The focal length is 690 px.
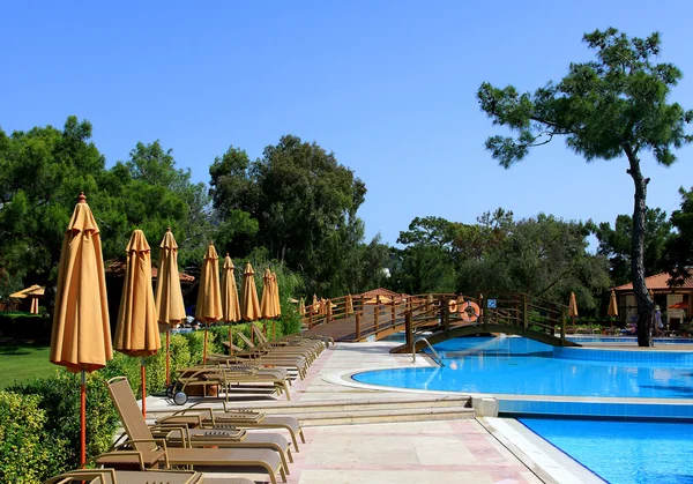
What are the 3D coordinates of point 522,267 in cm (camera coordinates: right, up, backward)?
(961, -139, -3759)

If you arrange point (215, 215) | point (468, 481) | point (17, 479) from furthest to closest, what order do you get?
point (215, 215)
point (468, 481)
point (17, 479)

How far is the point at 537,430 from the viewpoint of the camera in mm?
9672

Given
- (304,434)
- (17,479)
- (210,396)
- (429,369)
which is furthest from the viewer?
(429,369)

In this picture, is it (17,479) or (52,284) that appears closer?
(17,479)

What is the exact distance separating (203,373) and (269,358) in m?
2.41

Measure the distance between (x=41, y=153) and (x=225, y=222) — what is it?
14.5m

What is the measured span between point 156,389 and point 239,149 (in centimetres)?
3445

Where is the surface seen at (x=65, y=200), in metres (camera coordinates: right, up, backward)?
(-8.33, 1.23, -20.41)

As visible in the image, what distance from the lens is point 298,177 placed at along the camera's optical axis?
38875 mm

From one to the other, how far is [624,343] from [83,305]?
24.8 meters

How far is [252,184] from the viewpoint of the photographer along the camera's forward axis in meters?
40.3

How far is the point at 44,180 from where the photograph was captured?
66.2 feet

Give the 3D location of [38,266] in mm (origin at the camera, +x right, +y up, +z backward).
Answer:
(-10956, -863, -24531)

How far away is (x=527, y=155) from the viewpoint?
998 inches

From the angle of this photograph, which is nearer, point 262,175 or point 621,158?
point 621,158

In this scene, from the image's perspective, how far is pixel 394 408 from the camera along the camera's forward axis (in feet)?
32.4

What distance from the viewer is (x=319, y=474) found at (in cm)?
647

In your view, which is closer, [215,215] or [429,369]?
[429,369]

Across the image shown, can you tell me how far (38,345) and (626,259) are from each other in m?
41.9

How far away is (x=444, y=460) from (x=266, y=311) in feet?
36.1

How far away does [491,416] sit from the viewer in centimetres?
1002

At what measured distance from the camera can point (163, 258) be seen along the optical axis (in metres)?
9.95
